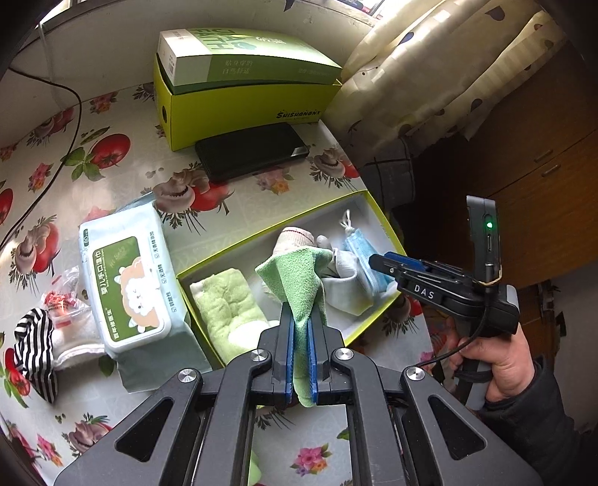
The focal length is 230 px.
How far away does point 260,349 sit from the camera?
82 mm

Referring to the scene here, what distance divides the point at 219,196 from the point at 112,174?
0.526 ft

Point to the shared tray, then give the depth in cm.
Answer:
[385, 228], 32.7 cm

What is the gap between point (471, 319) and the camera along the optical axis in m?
0.143

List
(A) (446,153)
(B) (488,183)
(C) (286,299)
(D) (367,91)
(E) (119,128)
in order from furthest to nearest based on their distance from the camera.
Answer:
(A) (446,153)
(B) (488,183)
(D) (367,91)
(E) (119,128)
(C) (286,299)

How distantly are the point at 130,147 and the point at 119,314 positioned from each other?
24.2 cm

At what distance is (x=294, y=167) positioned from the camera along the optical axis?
330mm

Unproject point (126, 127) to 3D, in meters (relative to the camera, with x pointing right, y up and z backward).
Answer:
(-0.263, 0.189, -0.240)

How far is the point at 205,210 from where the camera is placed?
0.258 m

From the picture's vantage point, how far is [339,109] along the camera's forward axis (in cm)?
37.5

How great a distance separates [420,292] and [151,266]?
0.744 ft

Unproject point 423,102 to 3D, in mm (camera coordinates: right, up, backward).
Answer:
(256, 302, -343)

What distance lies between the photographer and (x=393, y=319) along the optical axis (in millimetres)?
317

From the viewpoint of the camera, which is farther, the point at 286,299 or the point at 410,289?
the point at 410,289

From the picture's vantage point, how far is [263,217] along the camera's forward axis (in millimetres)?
285

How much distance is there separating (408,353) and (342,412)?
144 mm

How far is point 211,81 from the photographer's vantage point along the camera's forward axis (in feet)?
0.621

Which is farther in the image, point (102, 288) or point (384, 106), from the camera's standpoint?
point (384, 106)
